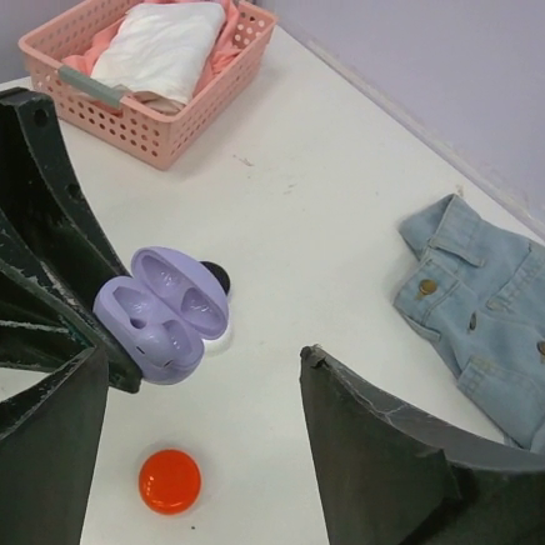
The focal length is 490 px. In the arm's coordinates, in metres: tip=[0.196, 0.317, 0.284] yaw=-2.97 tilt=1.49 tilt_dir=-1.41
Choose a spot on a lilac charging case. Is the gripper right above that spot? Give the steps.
Lilac charging case: pixel (169, 306)
Going straight down, the gripper lands at: (151, 524)
Gap right in the image ≈ -0.010 m, after correcting for the viewing angle (in raw pixels, the point is right of the landing spot)
Gap up in the image ≈ 0.037 m
Image right, in the arm's axes = (cos(yaw), sin(yaw)) = (cos(-2.97), sin(-2.97)) = (-0.985, -0.171)
Image up, in the arm's axes = (-sin(yaw), cos(yaw)) = (0.171, -0.985)
Move = gap right × image right + gap up × image up = -0.010 × (-0.985, -0.171) + 0.037 × (0.171, -0.985) = (0.016, -0.035) m
Target = tip + move = (0.196, 0.317) + (0.016, -0.035) = (0.212, 0.282) m
Distance to move = √(0.016² + (-0.035)²) = 0.038 m
Lined up (within 0.02 m)? 0.038 ≥ 0.02, so no
